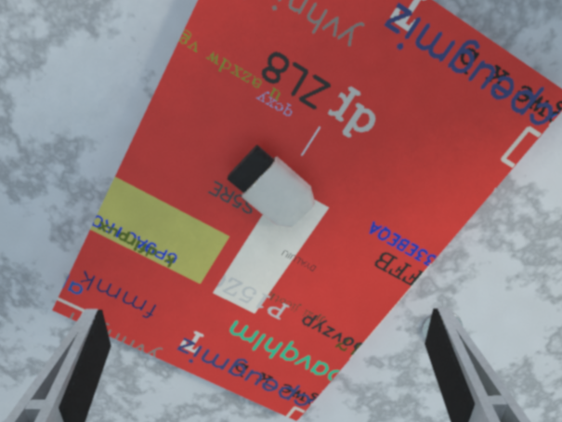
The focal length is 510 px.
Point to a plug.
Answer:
(272, 188)

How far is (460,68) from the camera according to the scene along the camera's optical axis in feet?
0.67

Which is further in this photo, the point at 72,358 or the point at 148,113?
the point at 148,113

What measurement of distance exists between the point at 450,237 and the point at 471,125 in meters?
0.06

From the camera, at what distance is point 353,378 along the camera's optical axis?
0.29 meters

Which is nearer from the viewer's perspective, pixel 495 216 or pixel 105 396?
pixel 495 216

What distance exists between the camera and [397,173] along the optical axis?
0.23 m

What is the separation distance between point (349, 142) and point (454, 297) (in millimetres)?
109

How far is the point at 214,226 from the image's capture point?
0.792 ft

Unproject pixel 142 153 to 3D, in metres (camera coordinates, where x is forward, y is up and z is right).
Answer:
(0.227, 0.026, -0.062)

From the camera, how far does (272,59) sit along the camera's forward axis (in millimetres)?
207

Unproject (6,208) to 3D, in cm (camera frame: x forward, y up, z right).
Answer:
(25.5, 0.1, -13.8)

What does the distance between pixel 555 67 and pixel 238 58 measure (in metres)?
0.14

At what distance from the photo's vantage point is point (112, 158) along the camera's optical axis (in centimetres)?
24.1

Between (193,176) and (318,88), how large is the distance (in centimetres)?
6.8

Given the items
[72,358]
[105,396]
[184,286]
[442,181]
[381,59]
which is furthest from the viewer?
[105,396]

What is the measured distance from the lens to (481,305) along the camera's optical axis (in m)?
0.27

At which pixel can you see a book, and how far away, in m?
(366, 151), 0.222 m

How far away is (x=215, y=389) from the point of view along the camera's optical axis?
30.3 cm
